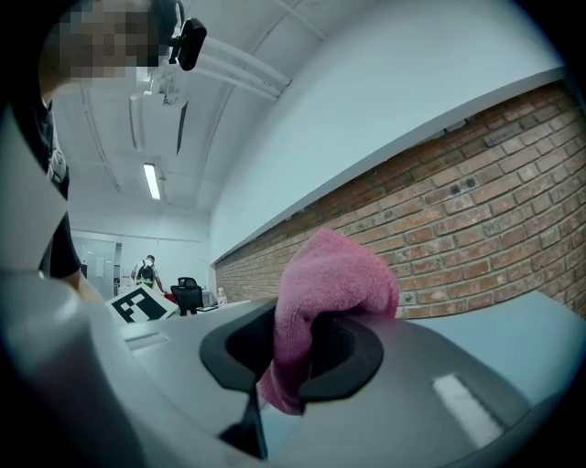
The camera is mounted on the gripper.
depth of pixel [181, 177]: 250.4 centimetres.
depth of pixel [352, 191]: 65.5 centimetres.
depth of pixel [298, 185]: 77.9 centimetres.
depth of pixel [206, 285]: 332.1 centimetres.
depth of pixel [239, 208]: 159.2 centimetres.
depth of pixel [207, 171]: 251.0 centimetres.
